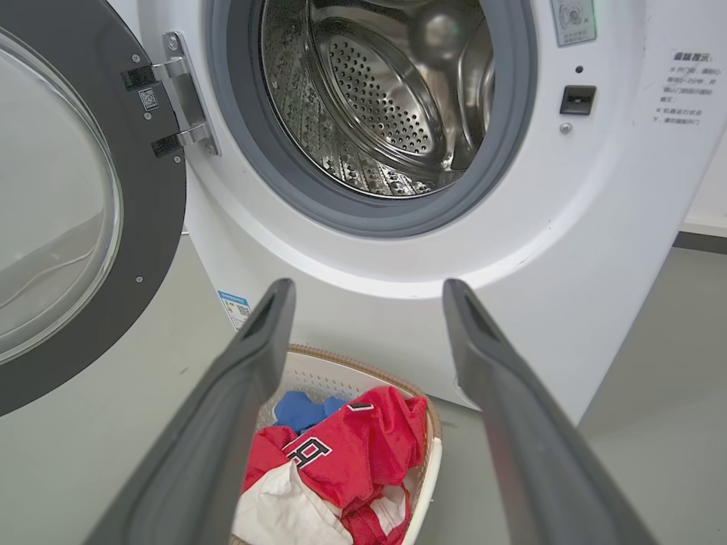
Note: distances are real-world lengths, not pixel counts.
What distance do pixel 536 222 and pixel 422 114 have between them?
1.472 feet

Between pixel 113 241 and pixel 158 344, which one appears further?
pixel 158 344

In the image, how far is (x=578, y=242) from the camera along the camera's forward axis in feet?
1.123

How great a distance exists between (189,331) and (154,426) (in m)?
0.227

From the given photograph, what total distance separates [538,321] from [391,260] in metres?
0.185

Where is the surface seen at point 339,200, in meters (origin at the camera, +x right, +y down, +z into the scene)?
(-0.033, -0.095, 0.489)

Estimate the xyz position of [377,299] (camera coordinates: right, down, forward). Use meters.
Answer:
(0.018, 0.036, 0.506)

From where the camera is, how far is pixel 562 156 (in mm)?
319

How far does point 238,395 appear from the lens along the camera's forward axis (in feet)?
0.251

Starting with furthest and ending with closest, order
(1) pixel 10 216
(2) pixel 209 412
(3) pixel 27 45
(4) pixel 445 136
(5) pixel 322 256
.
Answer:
(4) pixel 445 136, (5) pixel 322 256, (1) pixel 10 216, (3) pixel 27 45, (2) pixel 209 412

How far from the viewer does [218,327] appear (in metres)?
0.823

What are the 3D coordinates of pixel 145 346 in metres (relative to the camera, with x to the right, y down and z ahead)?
(-0.477, 0.160, 0.804)

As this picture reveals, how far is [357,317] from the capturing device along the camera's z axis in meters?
0.552

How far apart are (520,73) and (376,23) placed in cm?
47.4

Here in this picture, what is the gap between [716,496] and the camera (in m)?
0.482

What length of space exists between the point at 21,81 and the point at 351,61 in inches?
21.41

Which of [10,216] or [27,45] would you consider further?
[10,216]

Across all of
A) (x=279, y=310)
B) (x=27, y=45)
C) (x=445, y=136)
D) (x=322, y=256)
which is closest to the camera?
(x=279, y=310)

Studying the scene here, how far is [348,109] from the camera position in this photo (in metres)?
0.777

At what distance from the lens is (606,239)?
0.330 metres

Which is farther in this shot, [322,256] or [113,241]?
[322,256]

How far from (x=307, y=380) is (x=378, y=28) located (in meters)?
0.624

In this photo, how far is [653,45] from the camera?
0.235 meters
